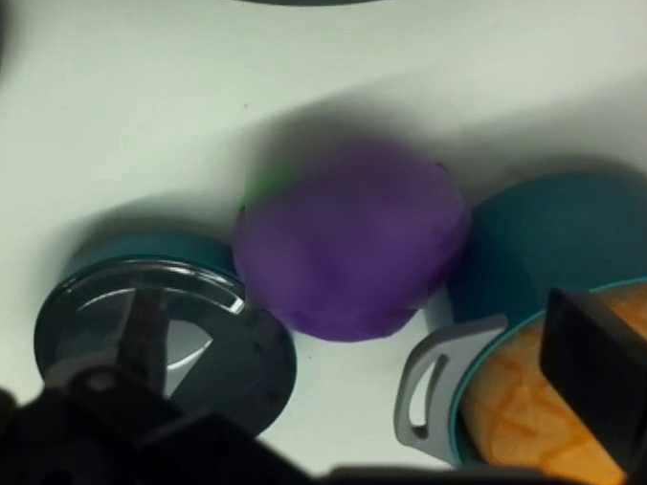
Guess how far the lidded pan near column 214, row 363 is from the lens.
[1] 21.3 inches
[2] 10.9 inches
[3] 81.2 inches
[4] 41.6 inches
[2] 10.9 inches
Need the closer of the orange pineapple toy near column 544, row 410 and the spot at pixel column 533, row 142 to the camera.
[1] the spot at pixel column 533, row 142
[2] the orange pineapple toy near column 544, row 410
[2] the orange pineapple toy near column 544, row 410
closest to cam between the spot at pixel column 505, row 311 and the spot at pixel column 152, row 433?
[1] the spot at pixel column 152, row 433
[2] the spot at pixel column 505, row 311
[1] the spot at pixel column 152, row 433
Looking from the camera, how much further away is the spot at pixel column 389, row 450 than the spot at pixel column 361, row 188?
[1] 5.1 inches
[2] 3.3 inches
[1] 5.1 inches
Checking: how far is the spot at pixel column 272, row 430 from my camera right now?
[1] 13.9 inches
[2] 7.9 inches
[1] 13.9 inches
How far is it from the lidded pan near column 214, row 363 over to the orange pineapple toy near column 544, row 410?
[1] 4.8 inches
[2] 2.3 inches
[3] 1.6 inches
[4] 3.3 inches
[1] 4.8 inches
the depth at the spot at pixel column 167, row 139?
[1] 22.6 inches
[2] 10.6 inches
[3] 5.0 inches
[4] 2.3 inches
[2] 10.6 inches
